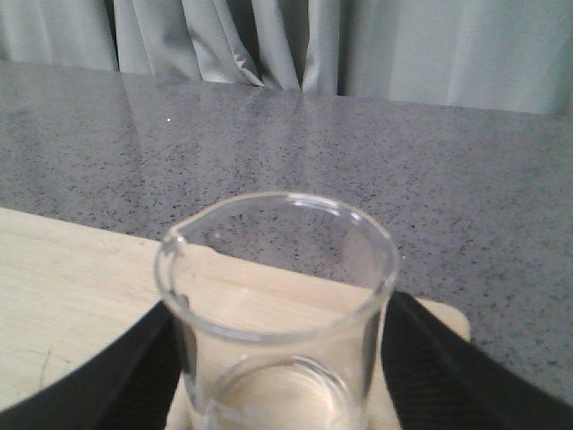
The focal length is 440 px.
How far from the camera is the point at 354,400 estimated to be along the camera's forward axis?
0.421 ft

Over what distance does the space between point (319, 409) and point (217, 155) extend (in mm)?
234

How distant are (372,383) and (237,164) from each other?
0.210 m

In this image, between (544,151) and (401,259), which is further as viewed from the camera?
(544,151)

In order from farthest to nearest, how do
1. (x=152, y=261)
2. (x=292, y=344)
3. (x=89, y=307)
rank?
(x=152, y=261)
(x=89, y=307)
(x=292, y=344)

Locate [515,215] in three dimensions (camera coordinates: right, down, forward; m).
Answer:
(0.129, 0.006, 0.253)

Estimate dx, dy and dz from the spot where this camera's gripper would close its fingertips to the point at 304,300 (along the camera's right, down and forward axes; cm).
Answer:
(0.5, 0.4, 4.9)

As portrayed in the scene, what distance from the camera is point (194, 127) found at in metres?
0.383

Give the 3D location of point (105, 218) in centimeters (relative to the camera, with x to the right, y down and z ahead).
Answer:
(-10.5, 0.7, 25.1)

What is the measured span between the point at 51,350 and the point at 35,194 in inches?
6.47

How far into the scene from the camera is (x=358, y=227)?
0.250 m

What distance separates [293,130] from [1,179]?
0.218 m

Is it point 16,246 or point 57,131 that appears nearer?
point 16,246

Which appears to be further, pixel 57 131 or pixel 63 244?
pixel 57 131

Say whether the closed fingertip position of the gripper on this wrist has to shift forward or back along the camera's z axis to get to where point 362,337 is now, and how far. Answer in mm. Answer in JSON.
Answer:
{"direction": "forward", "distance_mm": 29}

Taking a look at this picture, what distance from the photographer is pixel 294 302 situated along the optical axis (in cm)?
16.5

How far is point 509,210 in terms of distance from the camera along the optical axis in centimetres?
25.8

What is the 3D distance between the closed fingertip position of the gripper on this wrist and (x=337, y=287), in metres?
0.061

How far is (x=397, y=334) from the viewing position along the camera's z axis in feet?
0.345

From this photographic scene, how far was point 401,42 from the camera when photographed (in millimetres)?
454

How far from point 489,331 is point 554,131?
0.883ft

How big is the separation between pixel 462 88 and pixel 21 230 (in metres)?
0.388

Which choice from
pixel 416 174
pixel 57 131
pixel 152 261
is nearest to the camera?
pixel 152 261

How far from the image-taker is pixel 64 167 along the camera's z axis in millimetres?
312

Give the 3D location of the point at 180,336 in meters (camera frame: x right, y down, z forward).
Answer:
(-0.026, 0.031, 0.106)

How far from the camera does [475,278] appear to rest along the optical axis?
203 millimetres

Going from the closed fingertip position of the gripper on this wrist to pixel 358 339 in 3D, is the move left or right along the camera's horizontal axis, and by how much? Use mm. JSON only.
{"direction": "right", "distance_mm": 22}
